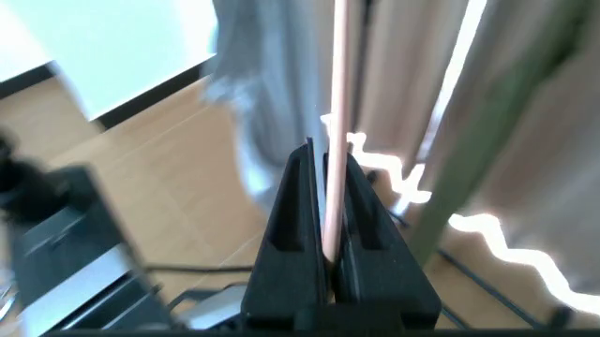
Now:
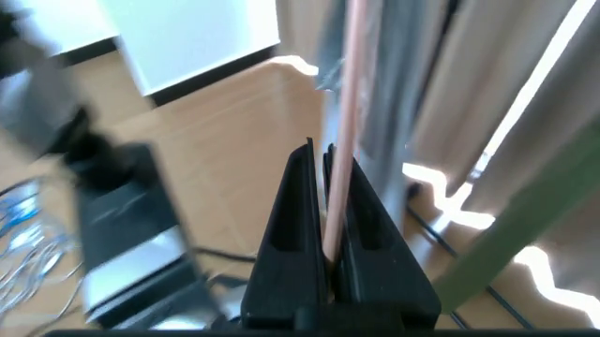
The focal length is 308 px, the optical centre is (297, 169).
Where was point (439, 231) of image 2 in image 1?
[400, 213]
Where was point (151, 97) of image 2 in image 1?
[98, 121]
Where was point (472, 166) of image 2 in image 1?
[418, 147]
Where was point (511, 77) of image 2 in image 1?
[437, 59]
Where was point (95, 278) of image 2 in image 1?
[36, 308]
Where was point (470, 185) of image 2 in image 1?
[422, 166]
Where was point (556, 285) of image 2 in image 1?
[508, 246]
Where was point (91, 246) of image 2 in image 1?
[26, 278]
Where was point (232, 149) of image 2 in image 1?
[189, 162]
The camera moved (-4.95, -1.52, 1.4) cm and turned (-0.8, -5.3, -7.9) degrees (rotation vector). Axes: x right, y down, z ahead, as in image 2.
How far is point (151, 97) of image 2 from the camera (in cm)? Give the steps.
In image 1: (98, 121)
Lens distortion: small
Without the rotation = (98, 121) rotated by (0.8, 5.3, 7.9) degrees = (144, 95)
Shift in x = 144 − 151 = -7 px, too small to triangulate
Estimated depth ≈ 178.7 cm
